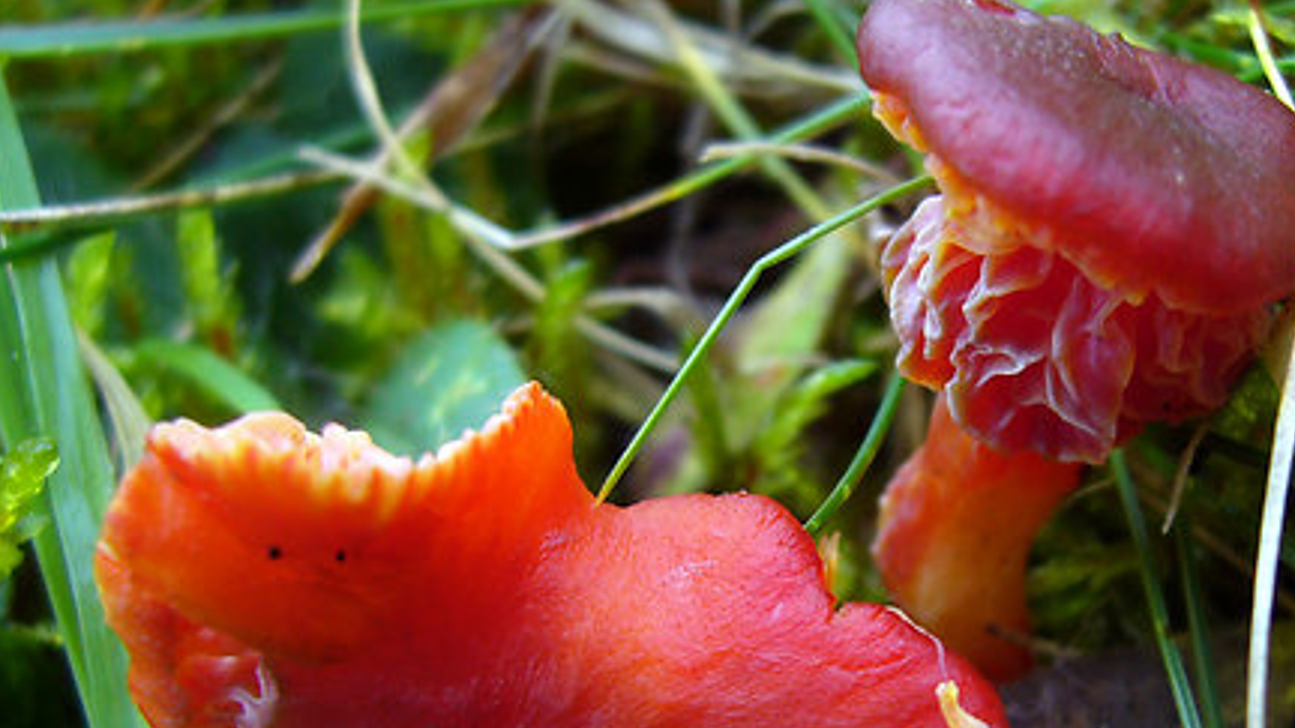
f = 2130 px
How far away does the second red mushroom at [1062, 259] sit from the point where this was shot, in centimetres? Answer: 10.1
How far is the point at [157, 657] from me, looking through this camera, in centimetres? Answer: 10.0
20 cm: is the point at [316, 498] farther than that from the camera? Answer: No
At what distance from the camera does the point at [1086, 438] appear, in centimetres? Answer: 10.6
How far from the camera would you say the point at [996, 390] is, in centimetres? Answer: 10.6
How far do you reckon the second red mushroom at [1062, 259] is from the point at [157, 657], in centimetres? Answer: 4.7
